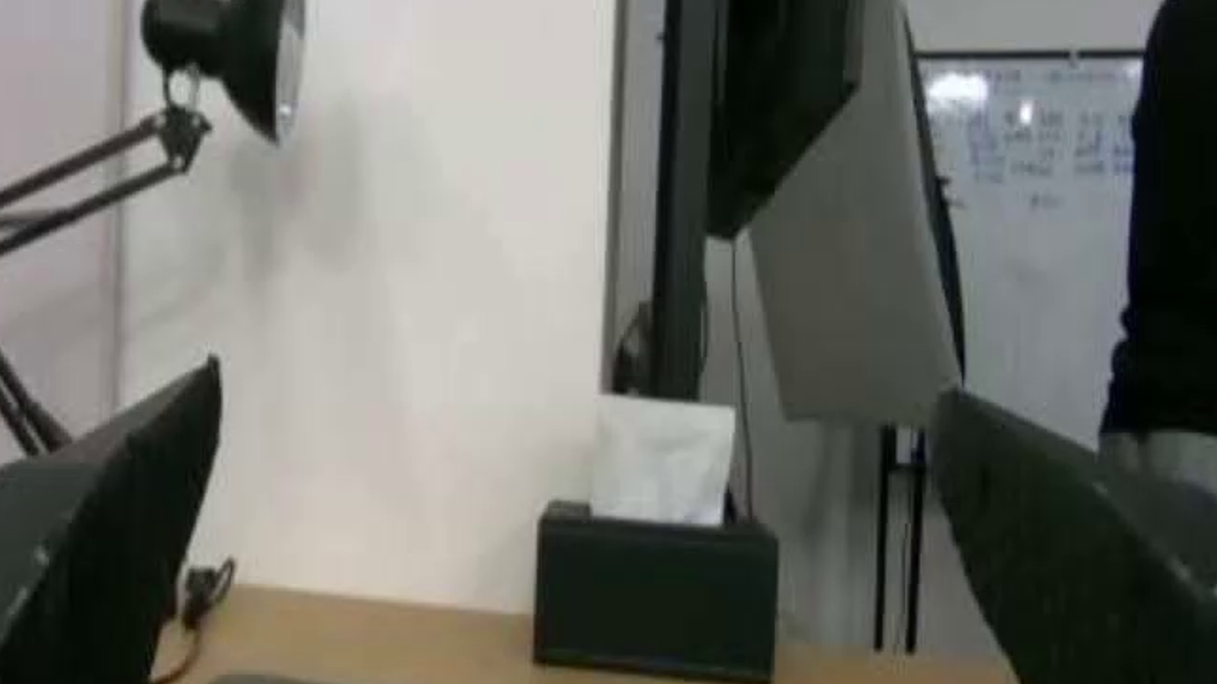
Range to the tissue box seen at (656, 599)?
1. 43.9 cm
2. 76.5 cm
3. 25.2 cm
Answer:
2
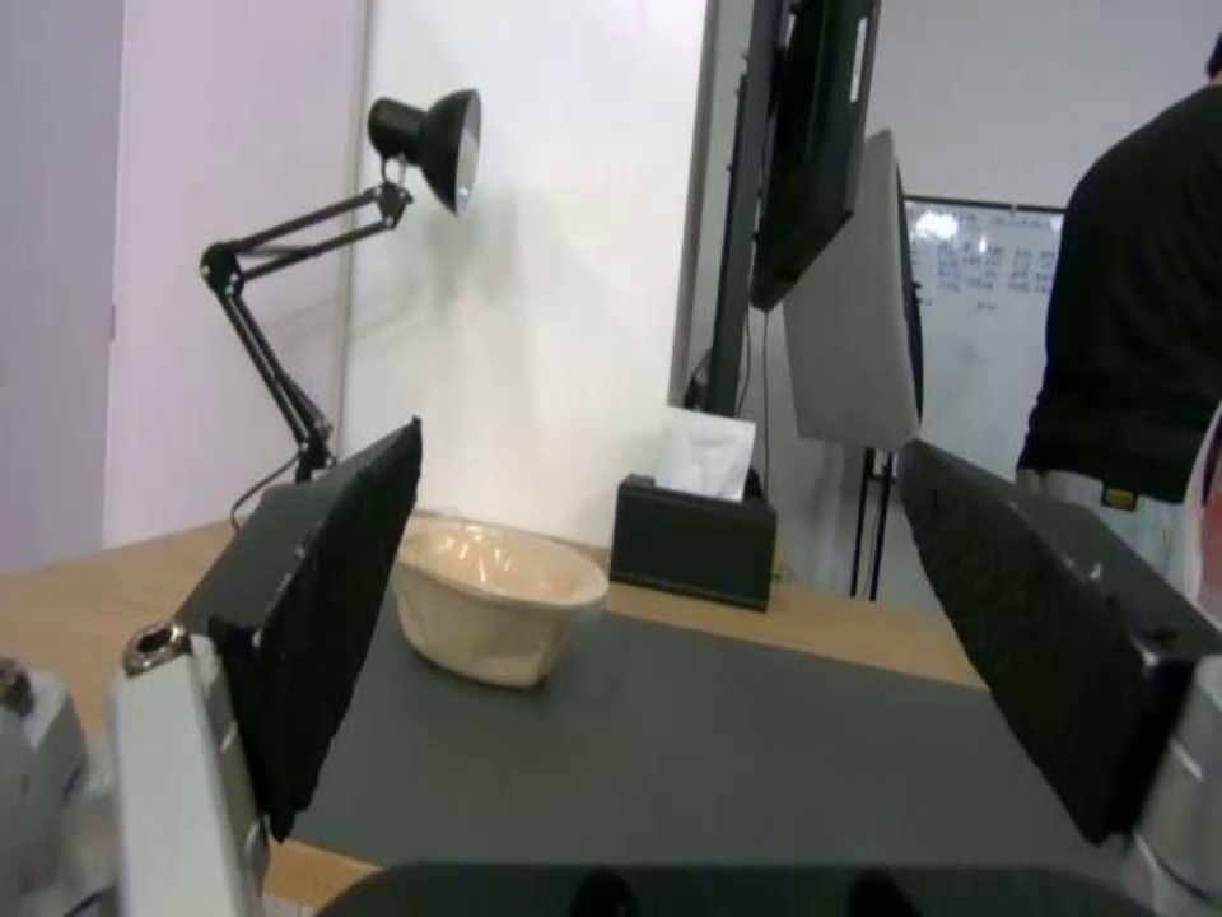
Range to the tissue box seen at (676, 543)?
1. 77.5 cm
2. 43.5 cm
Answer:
1
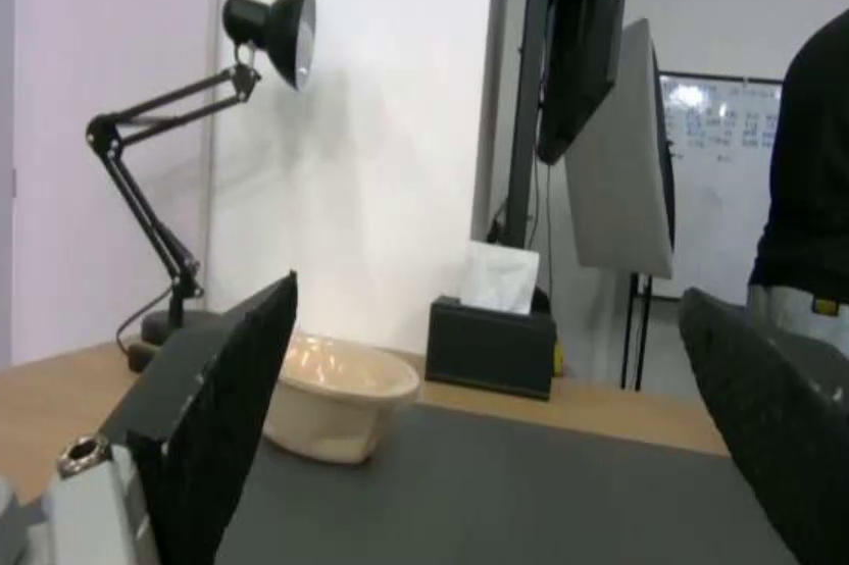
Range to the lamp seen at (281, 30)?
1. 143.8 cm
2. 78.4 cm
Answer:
2
